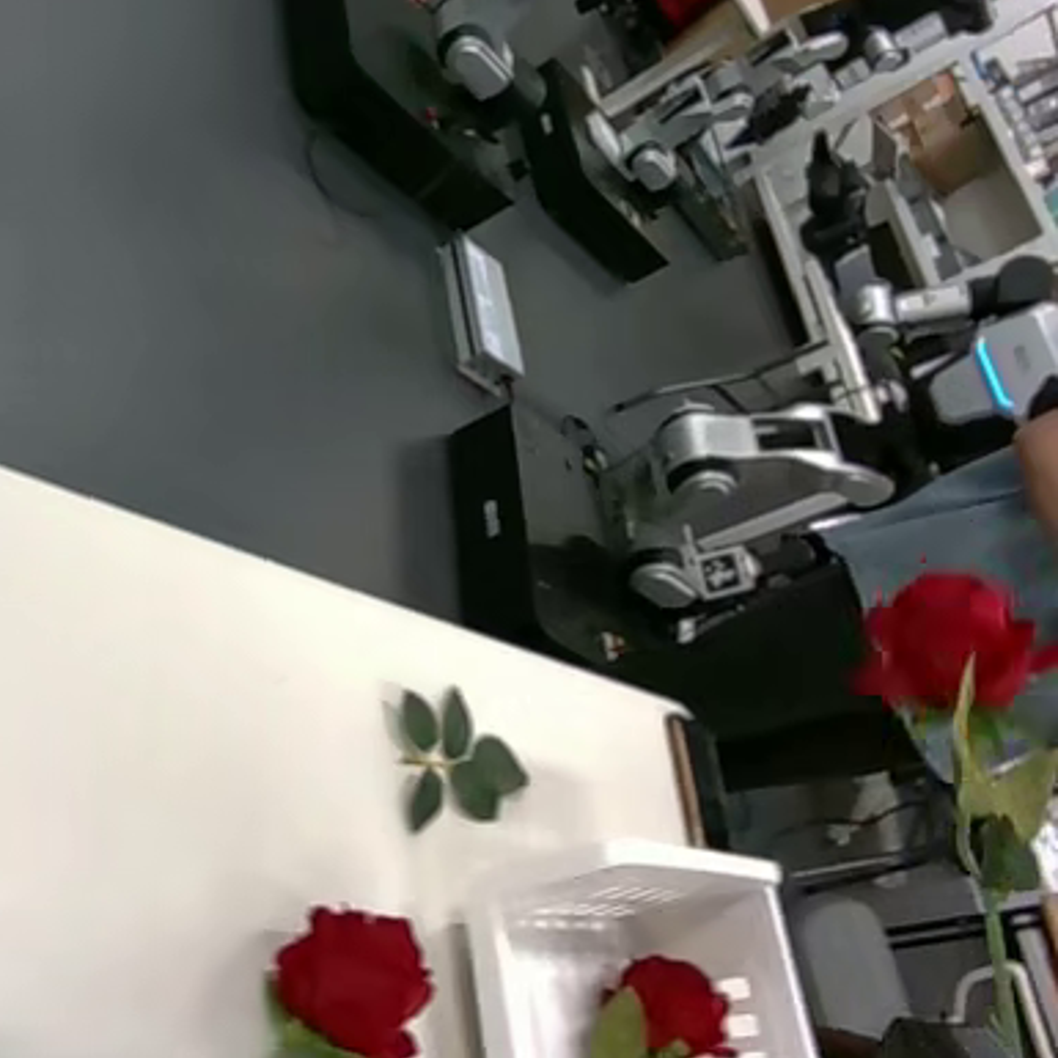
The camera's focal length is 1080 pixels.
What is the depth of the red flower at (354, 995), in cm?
49.8
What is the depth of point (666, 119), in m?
4.014
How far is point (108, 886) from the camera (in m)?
0.488
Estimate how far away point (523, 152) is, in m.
3.620
